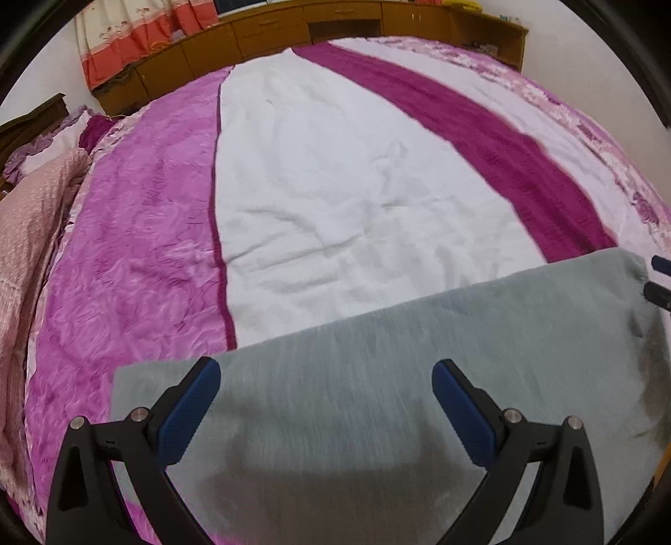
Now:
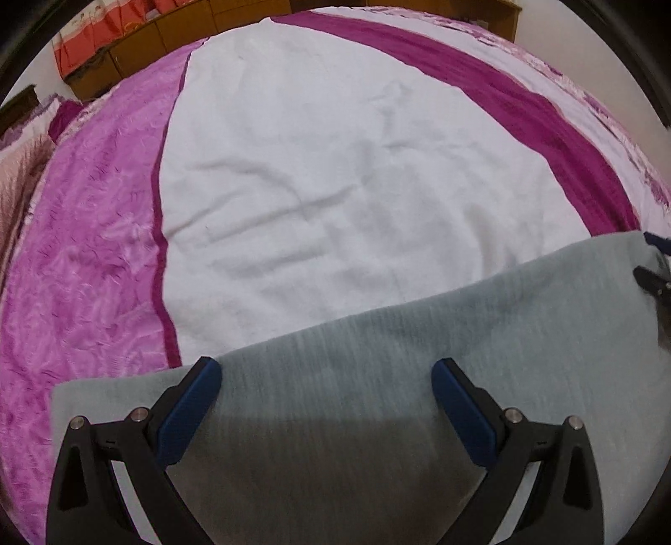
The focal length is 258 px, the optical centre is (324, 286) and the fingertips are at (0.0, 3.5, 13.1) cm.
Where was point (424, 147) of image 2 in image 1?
[411, 203]
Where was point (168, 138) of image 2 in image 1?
[217, 179]
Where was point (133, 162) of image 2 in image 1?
[186, 195]
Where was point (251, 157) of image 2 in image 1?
[288, 207]
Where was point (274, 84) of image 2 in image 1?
[301, 139]
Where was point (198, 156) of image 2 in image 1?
[247, 201]
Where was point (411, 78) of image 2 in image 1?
[410, 136]
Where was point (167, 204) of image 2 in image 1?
[224, 237]
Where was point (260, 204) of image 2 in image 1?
[295, 244]
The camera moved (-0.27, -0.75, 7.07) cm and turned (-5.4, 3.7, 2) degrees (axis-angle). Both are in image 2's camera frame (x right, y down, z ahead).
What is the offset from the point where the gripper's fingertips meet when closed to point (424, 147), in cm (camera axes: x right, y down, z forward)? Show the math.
Same point in image 1: (411, 203)
Lens distortion: too large to triangulate
Estimated depth ≈ 14.0 cm
Right of the camera ≈ 6.5 cm
Down from the camera ≈ -8.9 cm
Offset = (right, down, depth) - fingertips = (6.5, -8.9, 14.0) - (0.0, 3.5, 13.1) = (6.5, -12.4, 0.9) cm
Between the fingers? no
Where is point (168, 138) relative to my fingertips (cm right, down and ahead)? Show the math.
Same point in image 1: (217, 179)
Lens distortion: too large to triangulate
Estimated depth ≈ 18.5 cm
Right of the camera ≈ -15.1 cm
Down from the camera ≈ -14.3 cm
Offset = (right, down, depth) - fingertips = (-15.1, -14.3, 18.5) - (0.0, 3.5, 13.1) = (-15.1, -17.8, 5.4) cm
Between the fingers? no
